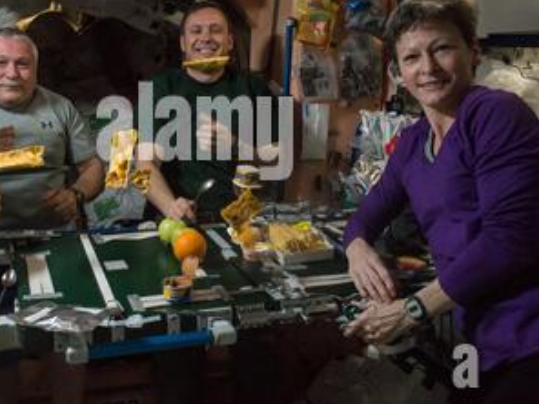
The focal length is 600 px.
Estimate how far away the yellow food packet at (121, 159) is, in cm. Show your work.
Opposite edges: (125, 129), (117, 189)
Real size ≈ 17.2 cm
Apparent size = √((125 − 117)² + (189 − 129)²) = 61 px
Distance = focal length × real size / apparent size = 600 × 17.2 / 61 = 169.2 cm
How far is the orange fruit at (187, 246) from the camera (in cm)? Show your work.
Opposite edges: (171, 244), (207, 244)
Real size ≈ 9.0 cm
Apparent size = 207 − 171 = 36 px
Distance = focal length × real size / apparent size = 600 × 9.0 / 36 = 150.0 cm
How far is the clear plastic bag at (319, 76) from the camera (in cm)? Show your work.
Opposite edges: (316, 46), (316, 100)
Real size ≈ 25.5 cm
Apparent size = 100 − 46 = 54 px
Distance = focal length × real size / apparent size = 600 × 25.5 / 54 = 283.3 cm
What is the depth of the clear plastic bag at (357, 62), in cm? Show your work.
Opposite edges: (353, 31), (353, 101)
Real size ≈ 33.7 cm
Apparent size = 101 − 31 = 70 px
Distance = focal length × real size / apparent size = 600 × 33.7 / 70 = 288.9 cm
